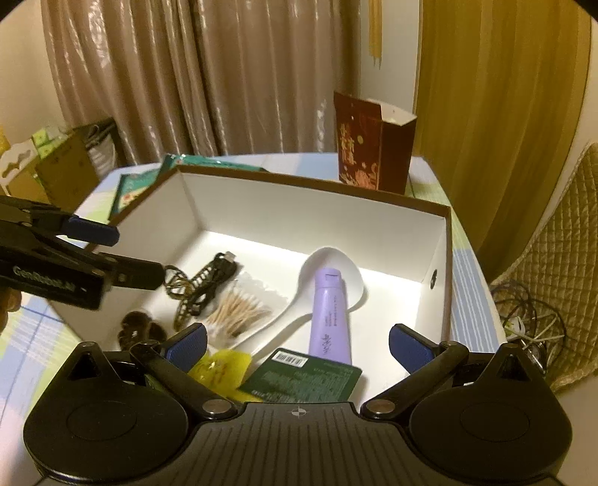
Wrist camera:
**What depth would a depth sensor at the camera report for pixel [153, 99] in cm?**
115.5 cm

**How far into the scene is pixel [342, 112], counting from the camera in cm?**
37.3 cm

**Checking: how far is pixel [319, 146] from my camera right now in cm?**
138.9 cm

